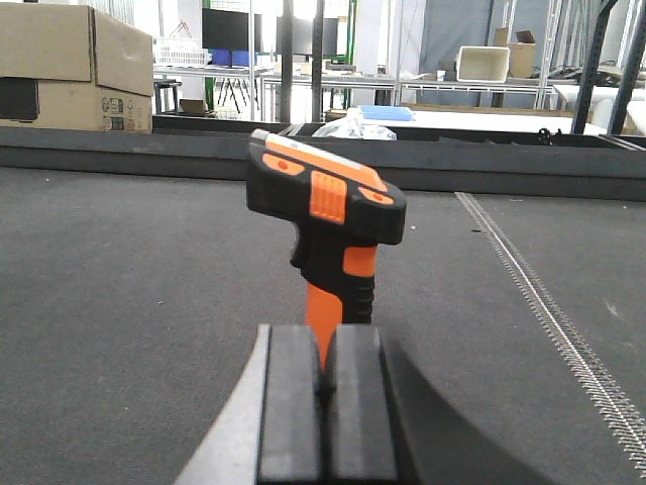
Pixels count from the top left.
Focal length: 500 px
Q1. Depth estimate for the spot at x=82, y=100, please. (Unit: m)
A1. About 0.934 m

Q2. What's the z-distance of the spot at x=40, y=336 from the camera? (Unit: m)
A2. About 0.428 m

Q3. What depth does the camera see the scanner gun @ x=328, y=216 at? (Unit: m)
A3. About 0.290 m

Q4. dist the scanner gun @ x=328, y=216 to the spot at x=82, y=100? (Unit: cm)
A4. About 82.1 cm

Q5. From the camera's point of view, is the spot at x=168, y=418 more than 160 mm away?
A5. Yes

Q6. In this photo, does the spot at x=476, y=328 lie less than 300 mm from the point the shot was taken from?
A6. No

